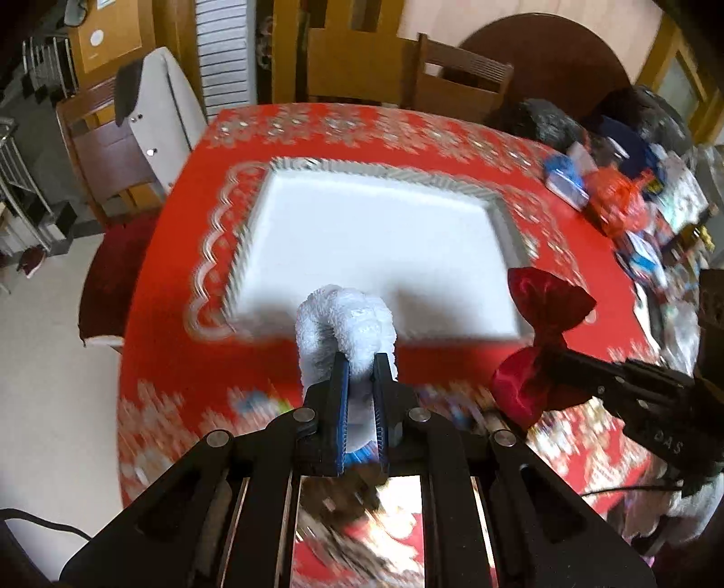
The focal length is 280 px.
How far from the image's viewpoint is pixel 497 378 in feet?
0.439

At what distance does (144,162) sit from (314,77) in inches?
24.33

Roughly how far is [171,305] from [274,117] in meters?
0.408

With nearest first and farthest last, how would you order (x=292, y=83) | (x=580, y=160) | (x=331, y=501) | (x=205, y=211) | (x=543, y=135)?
(x=331, y=501), (x=205, y=211), (x=580, y=160), (x=543, y=135), (x=292, y=83)

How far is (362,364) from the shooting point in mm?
111

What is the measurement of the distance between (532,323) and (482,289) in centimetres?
15.3

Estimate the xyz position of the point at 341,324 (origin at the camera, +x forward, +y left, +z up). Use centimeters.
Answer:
(11.5, 0.7, -1.2)

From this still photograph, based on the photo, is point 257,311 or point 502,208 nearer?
point 257,311

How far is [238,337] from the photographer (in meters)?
0.244

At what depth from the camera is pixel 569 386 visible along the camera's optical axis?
122 mm

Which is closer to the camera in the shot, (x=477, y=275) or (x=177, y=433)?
(x=177, y=433)

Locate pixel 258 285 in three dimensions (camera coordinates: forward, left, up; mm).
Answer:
(270, 102, 11)

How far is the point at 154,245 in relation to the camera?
27.7 cm

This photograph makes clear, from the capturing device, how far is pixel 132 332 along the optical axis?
0.224 meters

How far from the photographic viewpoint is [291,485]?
53 millimetres

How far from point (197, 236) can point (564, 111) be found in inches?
54.20

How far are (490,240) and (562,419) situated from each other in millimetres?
256

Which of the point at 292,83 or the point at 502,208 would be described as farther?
the point at 292,83

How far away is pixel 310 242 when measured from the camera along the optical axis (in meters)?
0.303

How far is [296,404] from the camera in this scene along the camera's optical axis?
224mm

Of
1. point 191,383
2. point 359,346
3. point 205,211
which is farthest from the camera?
point 205,211

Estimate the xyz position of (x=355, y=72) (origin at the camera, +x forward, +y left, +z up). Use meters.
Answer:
(0.724, 0.009, 0.761)

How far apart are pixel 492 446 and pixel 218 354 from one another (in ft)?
0.785
